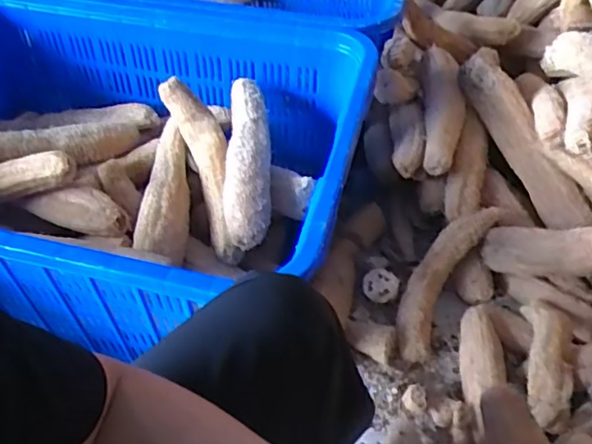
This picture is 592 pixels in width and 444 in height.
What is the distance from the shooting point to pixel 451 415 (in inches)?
34.89

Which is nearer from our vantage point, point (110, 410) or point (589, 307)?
point (110, 410)

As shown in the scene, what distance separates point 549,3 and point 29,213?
3.862ft

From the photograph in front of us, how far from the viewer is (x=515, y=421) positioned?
0.709 metres

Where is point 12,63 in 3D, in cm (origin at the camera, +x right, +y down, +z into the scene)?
(-55.4, -31.1, 112.6)

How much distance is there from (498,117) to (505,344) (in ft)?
1.403

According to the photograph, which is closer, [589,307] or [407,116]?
[589,307]

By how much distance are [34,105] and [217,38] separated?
0.409 metres

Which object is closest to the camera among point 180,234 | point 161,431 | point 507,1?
point 161,431

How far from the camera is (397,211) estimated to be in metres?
1.172

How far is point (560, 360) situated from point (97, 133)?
86.8 cm

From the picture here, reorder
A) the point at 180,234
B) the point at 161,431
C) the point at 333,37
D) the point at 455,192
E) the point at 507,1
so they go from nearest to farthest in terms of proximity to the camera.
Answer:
the point at 161,431 < the point at 180,234 < the point at 333,37 < the point at 455,192 < the point at 507,1

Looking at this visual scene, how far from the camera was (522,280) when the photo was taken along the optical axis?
1.063 meters

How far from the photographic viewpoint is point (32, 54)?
112.0 cm

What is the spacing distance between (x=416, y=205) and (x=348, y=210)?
13.7 cm

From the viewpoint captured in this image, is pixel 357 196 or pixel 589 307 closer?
pixel 589 307

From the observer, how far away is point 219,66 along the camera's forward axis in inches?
41.21

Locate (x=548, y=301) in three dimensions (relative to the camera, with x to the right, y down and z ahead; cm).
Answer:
(45.3, 14.3, 102.9)

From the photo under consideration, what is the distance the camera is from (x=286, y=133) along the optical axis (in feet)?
3.713

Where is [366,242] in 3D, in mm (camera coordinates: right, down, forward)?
(141, 40, 1147)

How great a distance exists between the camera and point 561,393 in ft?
2.905

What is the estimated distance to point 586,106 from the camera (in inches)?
37.56

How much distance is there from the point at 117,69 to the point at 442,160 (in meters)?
0.645
